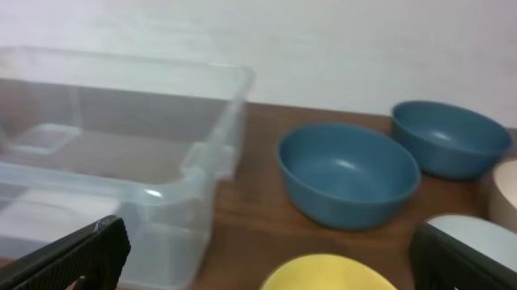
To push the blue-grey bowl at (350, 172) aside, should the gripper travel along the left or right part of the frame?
right
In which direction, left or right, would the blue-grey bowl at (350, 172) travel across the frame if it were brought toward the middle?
left
